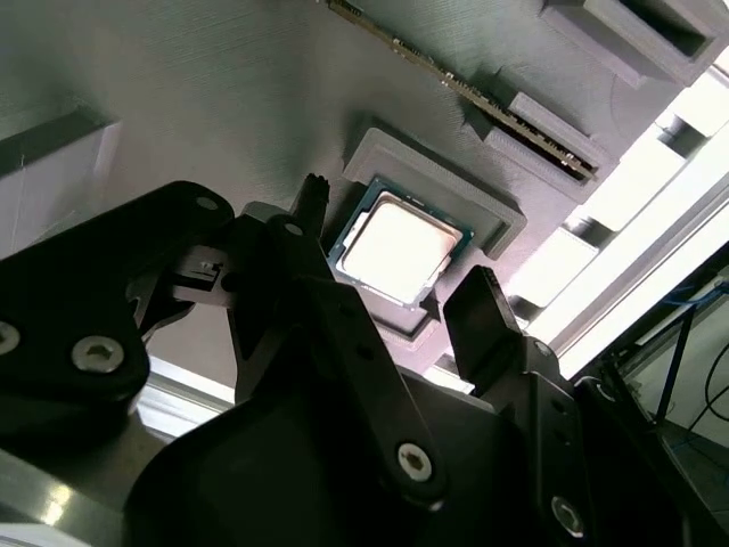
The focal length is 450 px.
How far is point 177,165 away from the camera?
0.484 ft

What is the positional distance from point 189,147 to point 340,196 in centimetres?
5.1

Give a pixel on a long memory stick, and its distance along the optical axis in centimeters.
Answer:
(478, 92), 11.2 centimeters

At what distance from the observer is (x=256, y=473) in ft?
0.197

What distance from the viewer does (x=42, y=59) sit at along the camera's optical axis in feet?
0.433

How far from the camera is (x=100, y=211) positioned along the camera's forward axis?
0.158m

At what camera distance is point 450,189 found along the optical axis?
0.137m

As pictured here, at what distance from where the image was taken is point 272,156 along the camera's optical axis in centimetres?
14.5

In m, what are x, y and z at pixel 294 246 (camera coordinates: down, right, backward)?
(-0.006, -0.016, -0.106)

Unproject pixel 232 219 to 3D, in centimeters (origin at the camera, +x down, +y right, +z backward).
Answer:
(-1.3, -3.2, -11.2)

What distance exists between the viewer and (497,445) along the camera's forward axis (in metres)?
0.082

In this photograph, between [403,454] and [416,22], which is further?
[416,22]

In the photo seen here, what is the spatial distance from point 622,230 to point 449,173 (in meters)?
0.077

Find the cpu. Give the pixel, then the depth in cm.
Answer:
[399,250], 14.6 cm

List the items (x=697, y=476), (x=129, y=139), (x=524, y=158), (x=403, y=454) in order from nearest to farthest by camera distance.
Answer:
(x=403, y=454) < (x=524, y=158) < (x=129, y=139) < (x=697, y=476)

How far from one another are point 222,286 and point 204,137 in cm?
5.8

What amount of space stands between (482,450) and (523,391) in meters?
0.023

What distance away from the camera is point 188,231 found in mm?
96
